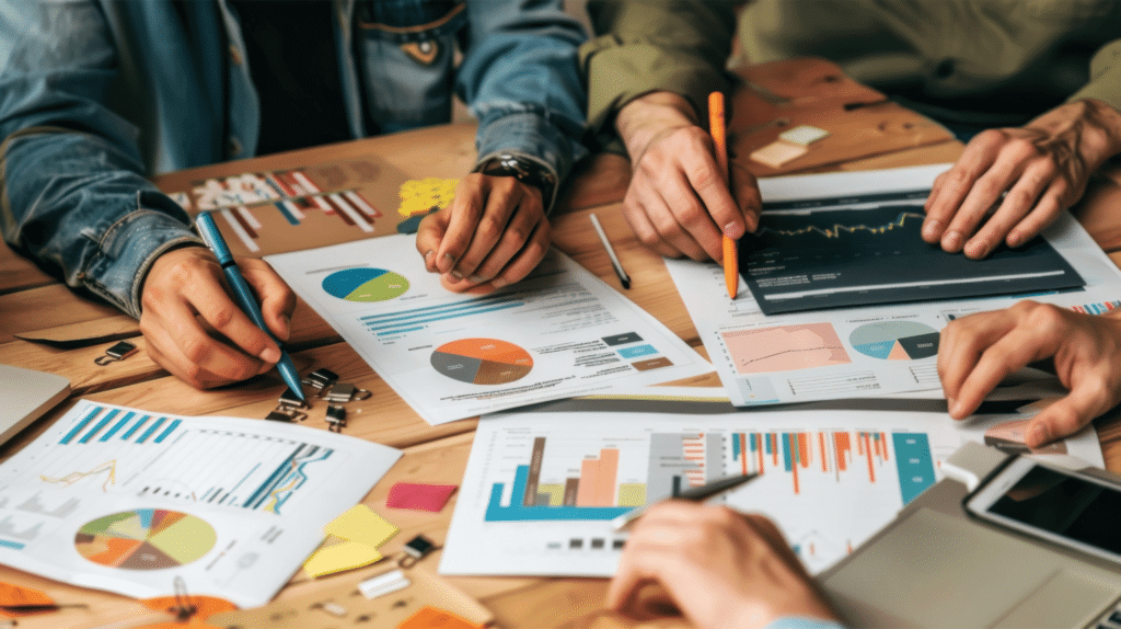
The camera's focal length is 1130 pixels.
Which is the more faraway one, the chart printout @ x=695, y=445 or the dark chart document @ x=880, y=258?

dark chart document

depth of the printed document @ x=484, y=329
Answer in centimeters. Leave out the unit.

70.7

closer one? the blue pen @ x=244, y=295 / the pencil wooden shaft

blue pen

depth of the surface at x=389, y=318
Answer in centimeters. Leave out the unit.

71.9

